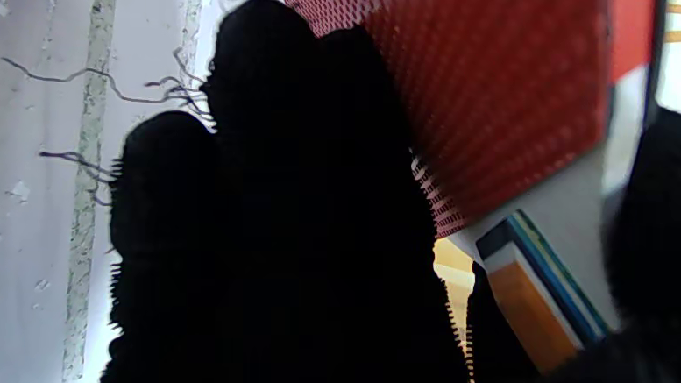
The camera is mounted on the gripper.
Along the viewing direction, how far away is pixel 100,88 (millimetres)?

About 176 millimetres.

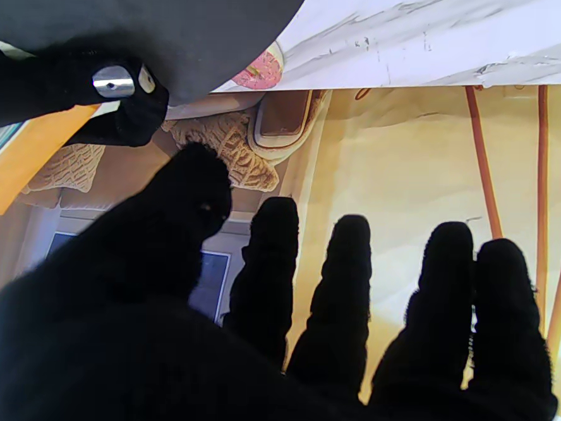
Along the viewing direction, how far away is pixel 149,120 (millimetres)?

About 188 millimetres.

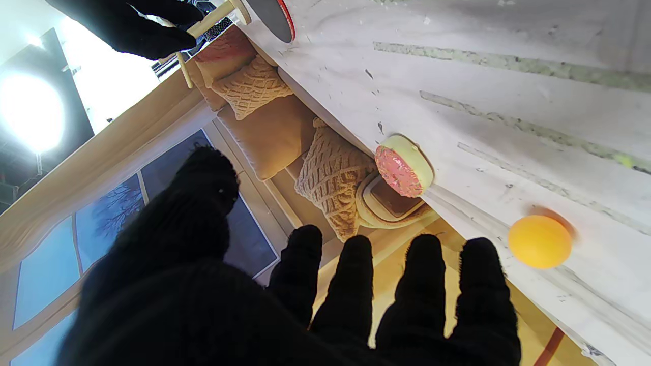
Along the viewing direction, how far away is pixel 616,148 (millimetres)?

About 130 millimetres.

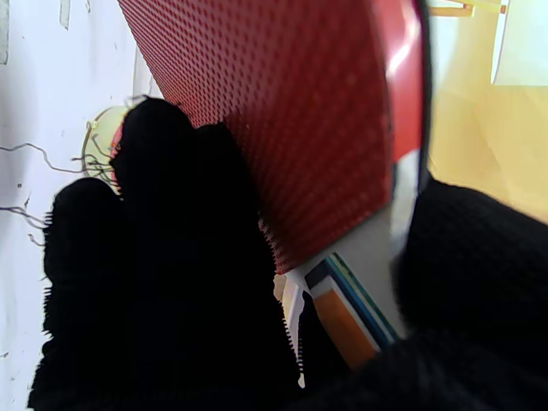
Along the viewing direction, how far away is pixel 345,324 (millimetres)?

About 89 millimetres.

